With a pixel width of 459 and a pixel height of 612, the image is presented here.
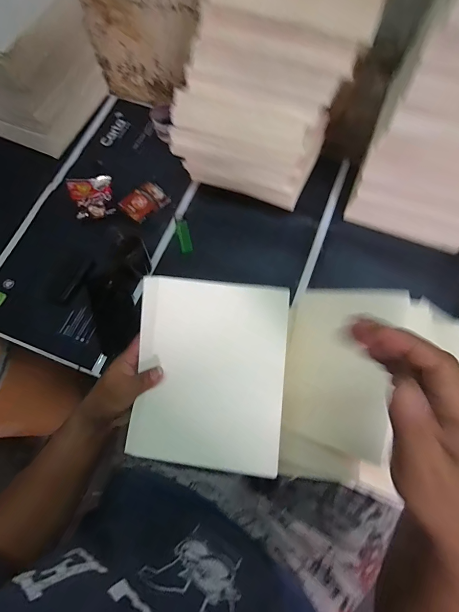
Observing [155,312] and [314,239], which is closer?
[155,312]

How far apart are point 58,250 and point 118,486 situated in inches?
16.91

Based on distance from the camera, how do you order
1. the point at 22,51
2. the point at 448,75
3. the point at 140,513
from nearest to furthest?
the point at 448,75
the point at 140,513
the point at 22,51

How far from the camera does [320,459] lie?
0.442 meters

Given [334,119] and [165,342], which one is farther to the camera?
[334,119]

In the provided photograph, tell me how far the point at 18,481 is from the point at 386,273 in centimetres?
61.6

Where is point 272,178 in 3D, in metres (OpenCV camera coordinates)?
(0.072, -0.215, 0.534)

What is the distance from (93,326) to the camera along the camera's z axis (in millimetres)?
580

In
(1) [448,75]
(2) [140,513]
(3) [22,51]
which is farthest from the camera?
(3) [22,51]

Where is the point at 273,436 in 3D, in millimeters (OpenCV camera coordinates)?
(50, 148, 362)

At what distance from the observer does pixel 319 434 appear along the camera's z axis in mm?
452

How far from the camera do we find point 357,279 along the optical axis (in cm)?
57.4

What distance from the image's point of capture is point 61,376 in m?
0.946

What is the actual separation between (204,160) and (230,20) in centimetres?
18.8

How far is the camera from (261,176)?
21.33 inches

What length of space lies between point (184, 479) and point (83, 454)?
18.7cm

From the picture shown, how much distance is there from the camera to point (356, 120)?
23.59 inches

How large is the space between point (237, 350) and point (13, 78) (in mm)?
610

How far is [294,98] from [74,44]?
473 mm

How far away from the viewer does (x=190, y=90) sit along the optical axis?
1.625 feet

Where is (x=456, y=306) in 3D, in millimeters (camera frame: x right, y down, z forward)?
(397, 0, 557)

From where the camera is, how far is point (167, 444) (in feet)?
1.247

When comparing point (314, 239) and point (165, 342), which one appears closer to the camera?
point (165, 342)
